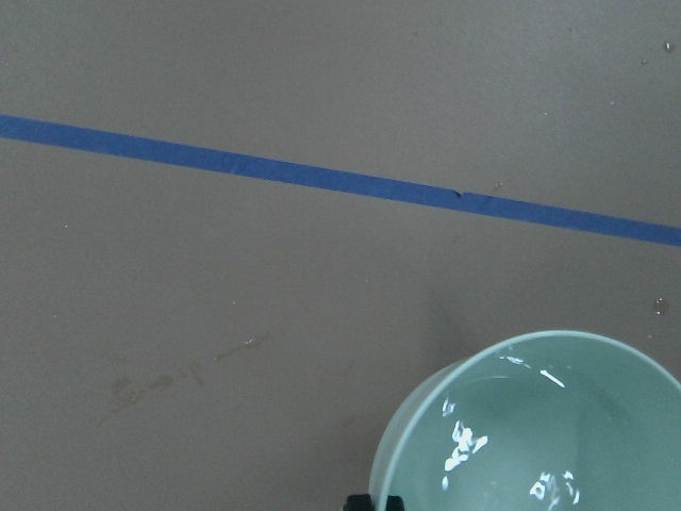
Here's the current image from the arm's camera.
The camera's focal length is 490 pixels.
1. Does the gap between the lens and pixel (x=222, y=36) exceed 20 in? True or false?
false
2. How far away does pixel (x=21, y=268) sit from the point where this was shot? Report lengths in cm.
20.6
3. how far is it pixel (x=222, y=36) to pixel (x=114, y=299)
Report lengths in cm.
13.1
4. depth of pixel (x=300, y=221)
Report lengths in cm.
22.9
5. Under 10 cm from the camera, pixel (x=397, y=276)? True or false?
false
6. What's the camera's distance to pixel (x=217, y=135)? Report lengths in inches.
8.9
